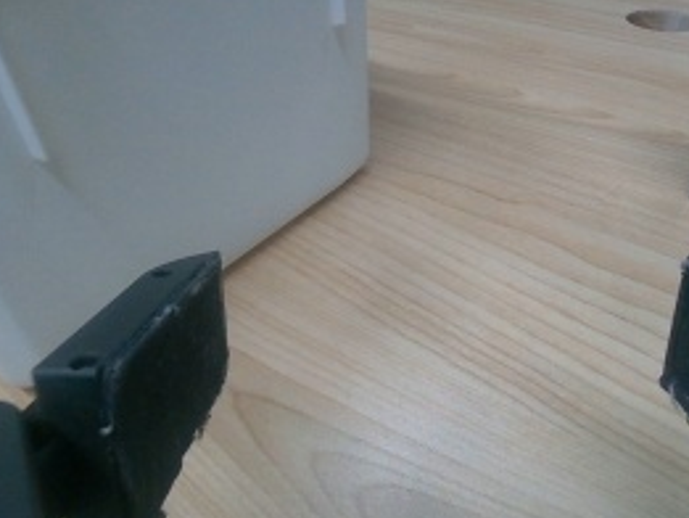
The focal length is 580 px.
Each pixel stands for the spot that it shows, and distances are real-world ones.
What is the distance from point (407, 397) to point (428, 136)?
0.151m

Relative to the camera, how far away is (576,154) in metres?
0.248

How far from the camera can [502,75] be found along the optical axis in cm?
32.2

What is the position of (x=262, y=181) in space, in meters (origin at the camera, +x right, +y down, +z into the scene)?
(-0.026, -0.026, 0.192)

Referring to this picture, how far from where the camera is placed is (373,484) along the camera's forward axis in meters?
0.137

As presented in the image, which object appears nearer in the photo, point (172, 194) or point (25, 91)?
point (25, 91)

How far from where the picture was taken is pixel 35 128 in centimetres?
12.6

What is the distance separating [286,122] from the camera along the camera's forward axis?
0.191m

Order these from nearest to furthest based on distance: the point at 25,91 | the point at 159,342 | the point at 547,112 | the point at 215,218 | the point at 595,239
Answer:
the point at 159,342
the point at 25,91
the point at 215,218
the point at 595,239
the point at 547,112

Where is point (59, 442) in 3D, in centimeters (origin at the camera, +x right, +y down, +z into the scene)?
(-3.1, 2.0, 6.5)

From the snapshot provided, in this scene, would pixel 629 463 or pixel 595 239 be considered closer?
pixel 629 463

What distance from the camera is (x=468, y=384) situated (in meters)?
0.157

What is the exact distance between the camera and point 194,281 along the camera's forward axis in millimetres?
85

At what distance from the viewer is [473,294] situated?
0.606ft

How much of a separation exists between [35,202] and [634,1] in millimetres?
441

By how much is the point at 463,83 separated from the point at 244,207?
18.0cm

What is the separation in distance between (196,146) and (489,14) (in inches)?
12.56

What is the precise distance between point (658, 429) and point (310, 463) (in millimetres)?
89

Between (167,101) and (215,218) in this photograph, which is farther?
(215,218)

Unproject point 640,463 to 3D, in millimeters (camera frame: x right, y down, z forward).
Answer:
(72, 50, 134)

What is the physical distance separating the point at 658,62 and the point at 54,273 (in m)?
0.335

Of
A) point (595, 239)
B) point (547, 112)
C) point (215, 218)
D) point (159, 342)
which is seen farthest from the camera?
point (547, 112)

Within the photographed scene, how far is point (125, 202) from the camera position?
0.153 metres
